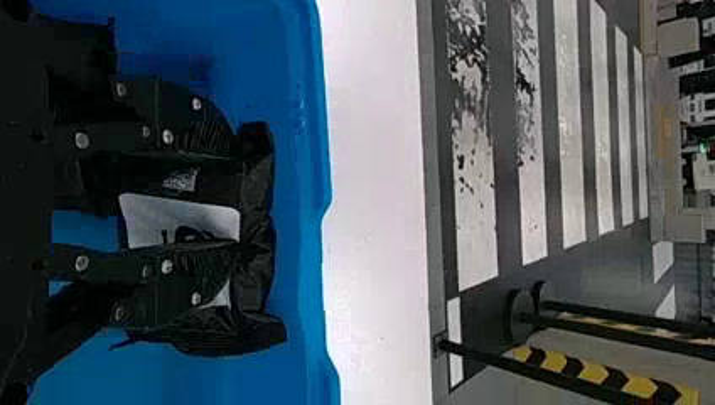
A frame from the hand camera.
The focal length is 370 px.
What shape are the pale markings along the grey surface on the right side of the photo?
They are long, straight rectangular stripes.
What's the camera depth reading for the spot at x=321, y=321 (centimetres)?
18.9 cm
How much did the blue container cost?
I can't tell its price from the photo.
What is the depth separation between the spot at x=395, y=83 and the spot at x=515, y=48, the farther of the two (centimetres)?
192.0 cm
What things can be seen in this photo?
There is a blue bin, a black packet with a white patch, a dark gripper, a white surface, a striped grey surface and some bars with a yellow and black striped barrier.
